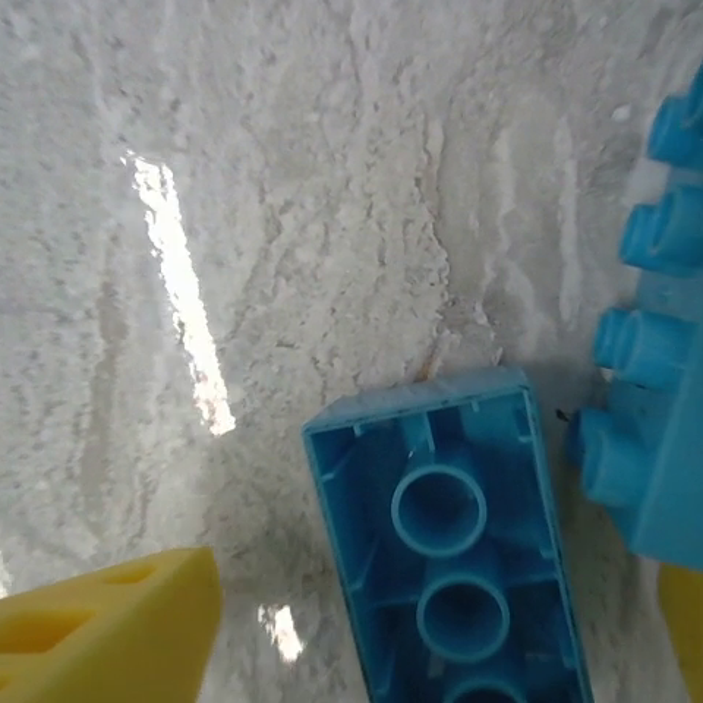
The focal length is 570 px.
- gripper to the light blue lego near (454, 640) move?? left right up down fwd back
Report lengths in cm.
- 0.2 centimeters to the right, then 0.0 centimeters down, then 1.3 centimeters back
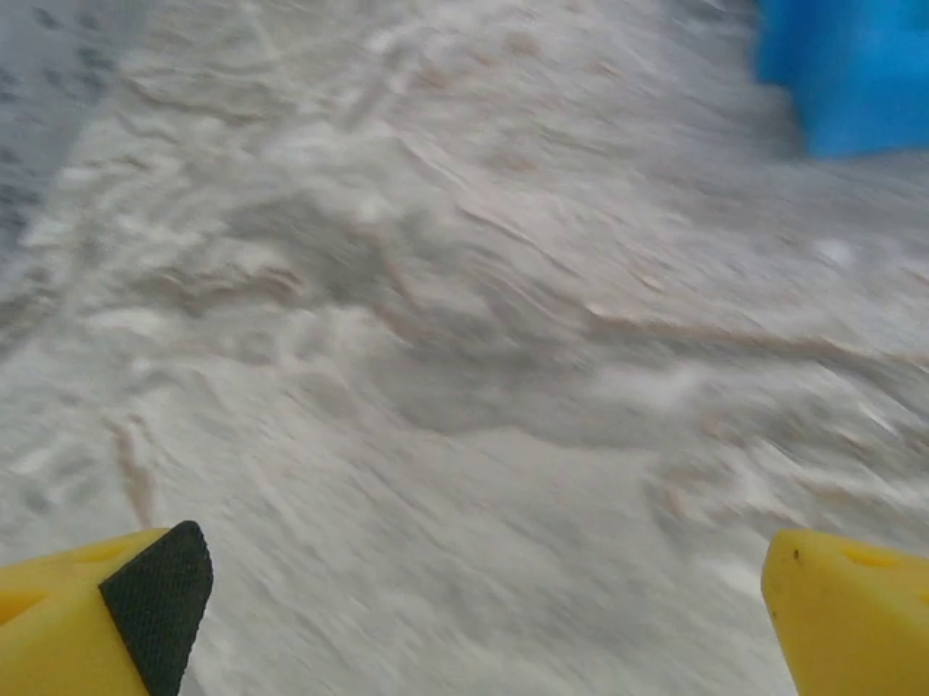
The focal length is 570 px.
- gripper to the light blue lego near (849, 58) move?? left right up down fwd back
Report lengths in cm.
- 10.7 centimeters to the right, then 7.7 centimeters up, then 11.6 centimeters forward
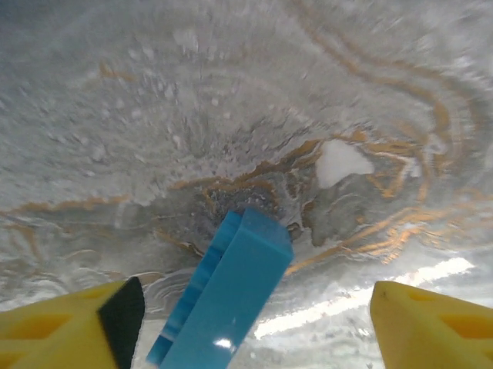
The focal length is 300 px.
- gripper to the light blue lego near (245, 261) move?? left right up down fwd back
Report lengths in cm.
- 0.3 centimeters to the left, then 1.1 centimeters up, then 0.4 centimeters forward
